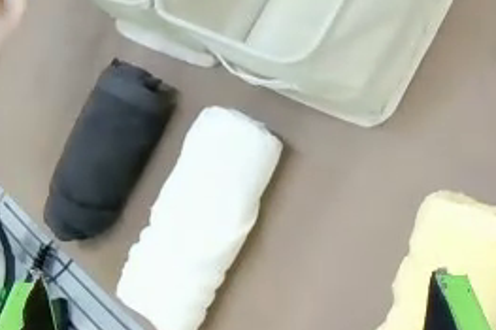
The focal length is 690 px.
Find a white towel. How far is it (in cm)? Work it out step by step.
Position in the image: (204, 208)
Edges: (151, 322), (249, 119)
Size in the image = sqrt((249 - 151)^2 + (322 - 119)^2) = 225 px
Real size ≈ 20.9 cm
Distance = focal length * real size / size in the image = 690 * 20.9 / 225 = 64.1 cm
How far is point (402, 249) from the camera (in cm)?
55.3
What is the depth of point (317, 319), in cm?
57.0
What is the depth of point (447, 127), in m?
0.573
